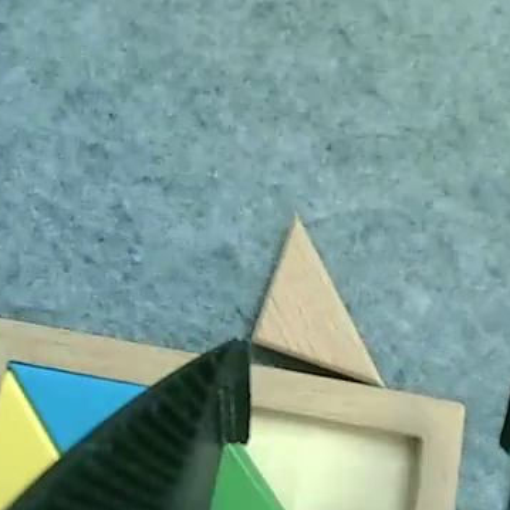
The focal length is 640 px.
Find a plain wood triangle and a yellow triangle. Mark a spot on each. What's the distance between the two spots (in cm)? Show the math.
Plain wood triangle: pixel (304, 323), depth ≈ 15.8 cm
Yellow triangle: pixel (20, 451), depth ≈ 15.4 cm
Gap across the image ≈ 7.4 cm
Depth gap = 15.8 - 15.4 = 0.4 cm
Distance = √(gap across the image² + depth gap²) = √(7.4² + 0.4²) = 7.4 cm
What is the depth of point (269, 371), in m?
0.158
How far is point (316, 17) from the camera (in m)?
0.185
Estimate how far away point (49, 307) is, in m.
0.167
